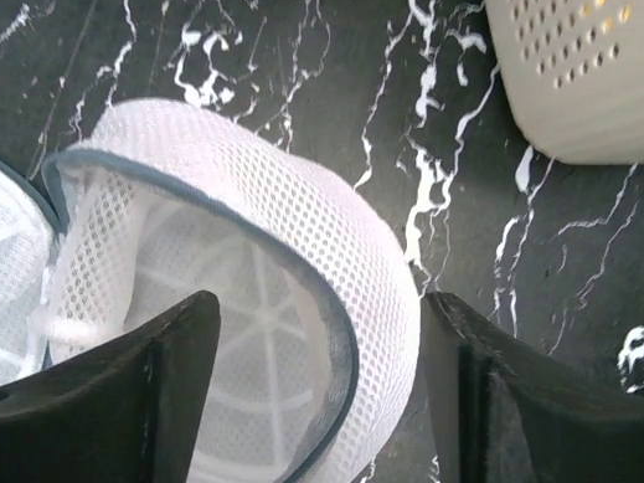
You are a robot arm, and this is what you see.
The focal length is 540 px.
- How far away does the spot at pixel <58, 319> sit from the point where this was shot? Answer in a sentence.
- The distance between the lens and the spot at pixel <58, 319> is 21.4 cm.
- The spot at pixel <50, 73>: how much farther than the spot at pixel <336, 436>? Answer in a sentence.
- Compared with the spot at pixel <336, 436>, the spot at pixel <50, 73> is farther from the lens by 10.1 cm.
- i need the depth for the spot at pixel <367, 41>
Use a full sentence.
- The distance between the camera and the spot at pixel <367, 41> comes out to 28.9 cm.
